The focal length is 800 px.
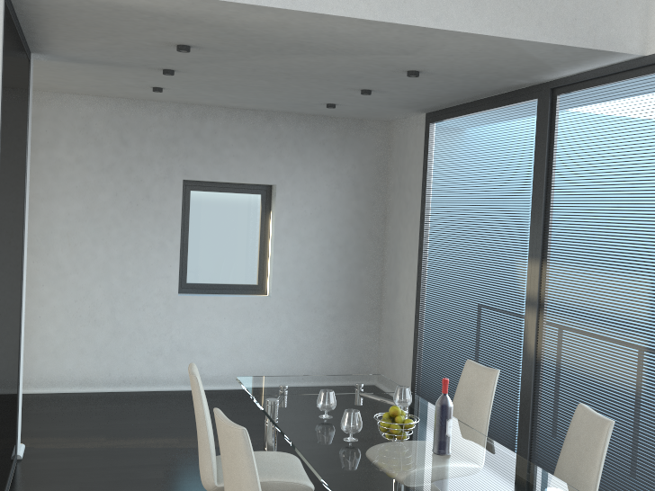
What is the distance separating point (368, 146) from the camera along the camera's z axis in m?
8.03

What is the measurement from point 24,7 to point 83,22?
331 mm

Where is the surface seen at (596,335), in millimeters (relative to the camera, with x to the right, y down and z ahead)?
(1604, 540, 4733)

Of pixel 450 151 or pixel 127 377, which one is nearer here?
pixel 450 151

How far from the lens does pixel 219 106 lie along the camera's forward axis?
297 inches

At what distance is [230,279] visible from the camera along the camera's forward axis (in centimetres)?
792

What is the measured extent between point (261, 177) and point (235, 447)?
5.02m

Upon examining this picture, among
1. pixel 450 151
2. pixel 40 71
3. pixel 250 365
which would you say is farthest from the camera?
pixel 250 365

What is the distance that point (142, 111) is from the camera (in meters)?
7.38

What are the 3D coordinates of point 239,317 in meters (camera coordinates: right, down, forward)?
(-0.85, 0.70, 7.75)

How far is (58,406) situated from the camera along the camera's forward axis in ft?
22.4

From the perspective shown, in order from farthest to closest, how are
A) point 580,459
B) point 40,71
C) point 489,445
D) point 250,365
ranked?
point 250,365 → point 40,71 → point 489,445 → point 580,459

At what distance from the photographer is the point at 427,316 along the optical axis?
7.01 m

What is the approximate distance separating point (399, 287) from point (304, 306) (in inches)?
38.2

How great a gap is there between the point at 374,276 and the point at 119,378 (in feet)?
8.76

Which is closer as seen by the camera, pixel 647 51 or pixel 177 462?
pixel 647 51

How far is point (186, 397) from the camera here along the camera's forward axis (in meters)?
7.35

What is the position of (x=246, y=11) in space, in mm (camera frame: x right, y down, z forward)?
(-392, -1129, 3854)

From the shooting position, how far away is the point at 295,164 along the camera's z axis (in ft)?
25.7

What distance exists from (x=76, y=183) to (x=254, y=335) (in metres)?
2.19

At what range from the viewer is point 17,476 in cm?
506

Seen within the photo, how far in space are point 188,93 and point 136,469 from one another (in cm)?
313

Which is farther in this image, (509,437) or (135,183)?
(135,183)
